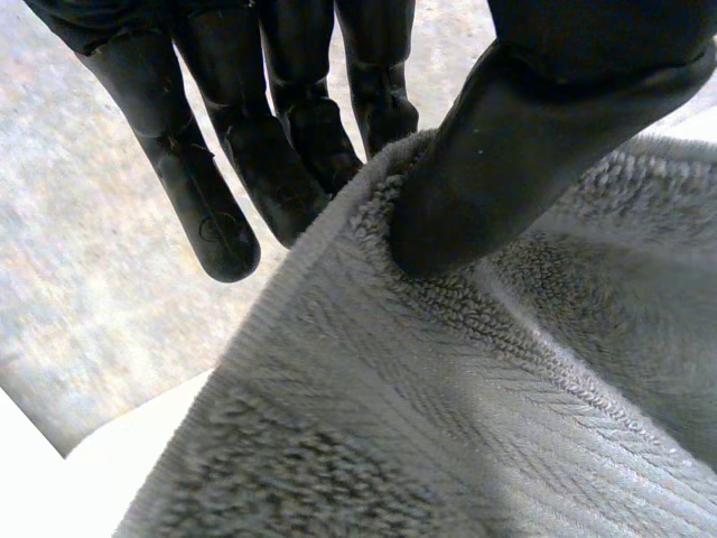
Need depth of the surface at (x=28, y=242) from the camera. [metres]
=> Looks like 0.494 metres.
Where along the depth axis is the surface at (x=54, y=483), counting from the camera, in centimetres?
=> I'd say 50.5 centimetres.
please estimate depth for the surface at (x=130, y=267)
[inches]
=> Around 21.1 inches.
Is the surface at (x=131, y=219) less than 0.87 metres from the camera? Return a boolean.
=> true
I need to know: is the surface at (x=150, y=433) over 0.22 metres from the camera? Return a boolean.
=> true
